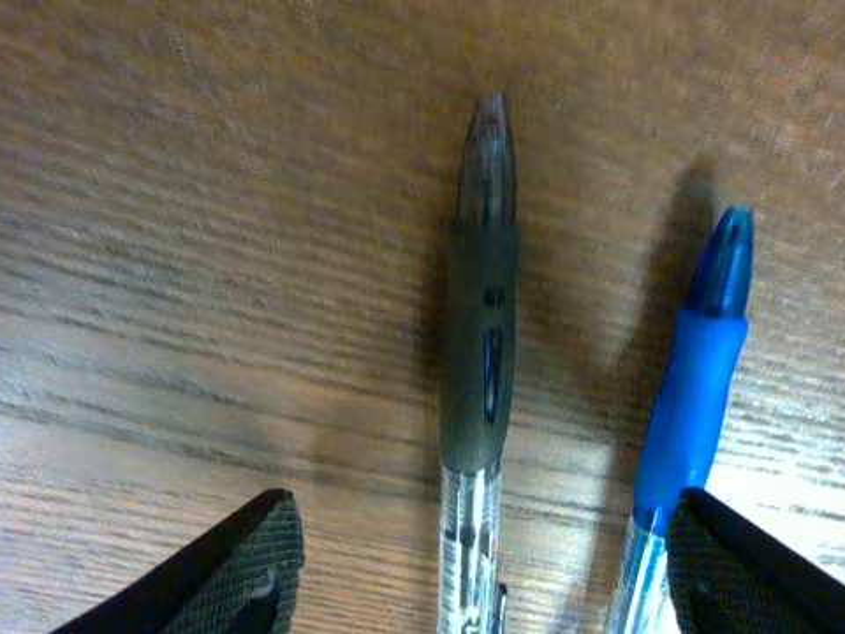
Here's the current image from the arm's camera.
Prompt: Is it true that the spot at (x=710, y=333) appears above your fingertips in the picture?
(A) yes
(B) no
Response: A

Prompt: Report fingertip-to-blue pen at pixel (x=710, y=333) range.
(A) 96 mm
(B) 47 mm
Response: B

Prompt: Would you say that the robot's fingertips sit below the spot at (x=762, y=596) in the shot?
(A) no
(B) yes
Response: A

